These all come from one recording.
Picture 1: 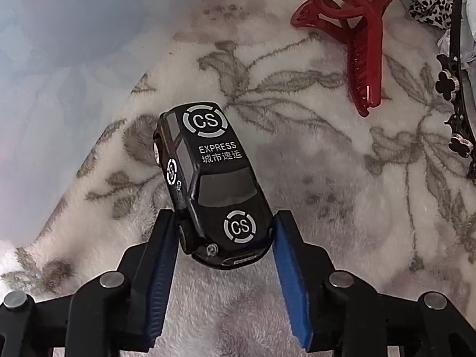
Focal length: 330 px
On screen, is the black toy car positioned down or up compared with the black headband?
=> down
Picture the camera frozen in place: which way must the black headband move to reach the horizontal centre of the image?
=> left
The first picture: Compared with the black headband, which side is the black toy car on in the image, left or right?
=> left
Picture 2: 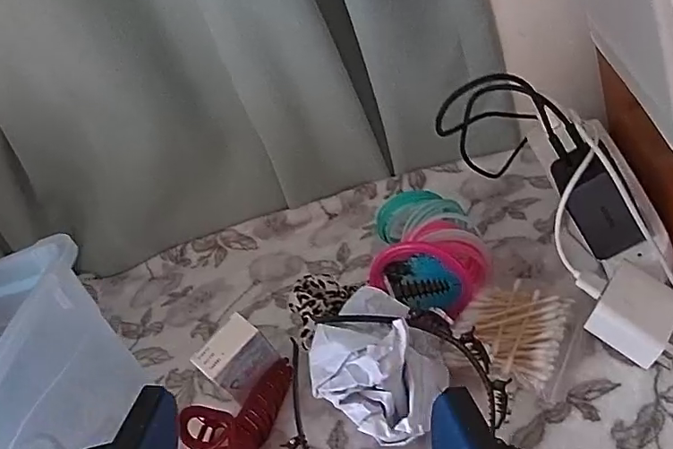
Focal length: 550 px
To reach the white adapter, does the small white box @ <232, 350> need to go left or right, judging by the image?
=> right
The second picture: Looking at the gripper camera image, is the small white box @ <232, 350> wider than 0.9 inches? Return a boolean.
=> true
